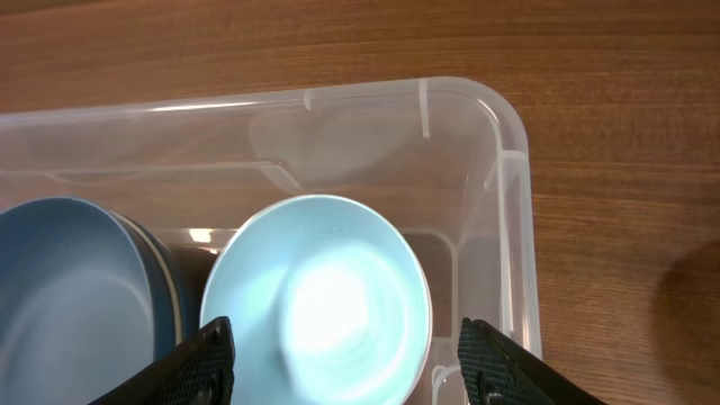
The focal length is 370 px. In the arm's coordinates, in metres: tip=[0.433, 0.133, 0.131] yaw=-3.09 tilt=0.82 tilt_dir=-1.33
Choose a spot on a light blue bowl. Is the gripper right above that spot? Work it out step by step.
Light blue bowl: at (316, 287)
Going straight down, the gripper lands at: (399, 340)
Error right in the picture: about -0.052 m
Error up in the picture: about 0.031 m
Picture right, in the arm's axes = (cos(yaw), sin(yaw)) = (cos(-3.09), sin(-3.09)) = (-0.999, -0.052)
Picture up, in the arm's axes = (-sin(yaw), cos(yaw)) = (0.052, -0.999)
Move = error right * picture right + error up * picture up = -0.052 * (-0.999, -0.052) + 0.031 * (0.052, -0.999) = (0.054, -0.028) m
Goal = tip + move = (0.433, 0.133) + (0.054, -0.028) = (0.487, 0.105) m
Length of the move = sqrt(0.054^2 + (-0.028)^2) = 0.061 m
Lined up (within 0.02 m)? 0.061 >= 0.02, so no
